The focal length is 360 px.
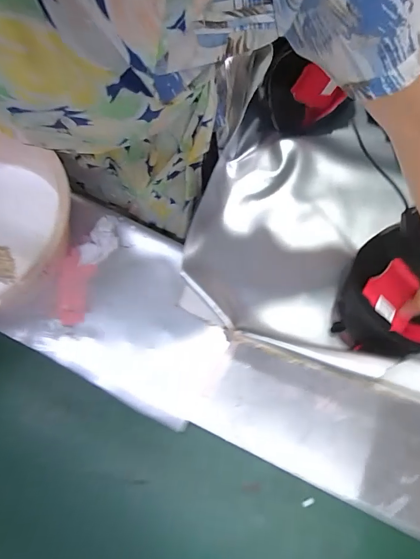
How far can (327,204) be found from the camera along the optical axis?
2.047 feet

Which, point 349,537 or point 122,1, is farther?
point 349,537

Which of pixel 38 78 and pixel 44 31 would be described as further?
pixel 38 78

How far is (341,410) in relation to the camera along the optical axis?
0.544m

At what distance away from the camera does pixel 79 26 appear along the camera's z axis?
211 mm

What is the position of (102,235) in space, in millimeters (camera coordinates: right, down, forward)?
(-177, -74, 592)

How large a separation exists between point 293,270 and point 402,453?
0.315 meters

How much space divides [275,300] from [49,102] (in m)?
0.429

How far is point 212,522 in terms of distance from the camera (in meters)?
0.537

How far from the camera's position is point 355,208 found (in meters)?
0.625

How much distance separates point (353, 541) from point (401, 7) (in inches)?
24.68

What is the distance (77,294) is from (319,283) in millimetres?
405

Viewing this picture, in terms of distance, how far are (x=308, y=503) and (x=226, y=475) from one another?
0.404ft

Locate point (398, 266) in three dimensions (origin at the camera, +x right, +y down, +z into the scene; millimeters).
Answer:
(303, -21, 568)

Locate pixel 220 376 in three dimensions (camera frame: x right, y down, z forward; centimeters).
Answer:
(1.7, 14.7, 54.8)

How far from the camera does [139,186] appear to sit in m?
0.621

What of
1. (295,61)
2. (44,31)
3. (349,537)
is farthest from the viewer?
(295,61)

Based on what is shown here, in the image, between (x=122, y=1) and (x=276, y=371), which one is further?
(x=276, y=371)

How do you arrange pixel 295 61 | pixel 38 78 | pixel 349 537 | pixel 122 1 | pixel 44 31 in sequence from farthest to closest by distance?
pixel 295 61, pixel 349 537, pixel 38 78, pixel 44 31, pixel 122 1

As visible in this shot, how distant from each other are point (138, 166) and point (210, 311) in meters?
0.267

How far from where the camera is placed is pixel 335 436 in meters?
0.535

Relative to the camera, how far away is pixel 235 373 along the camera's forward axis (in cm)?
54.8

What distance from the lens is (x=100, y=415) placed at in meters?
0.609
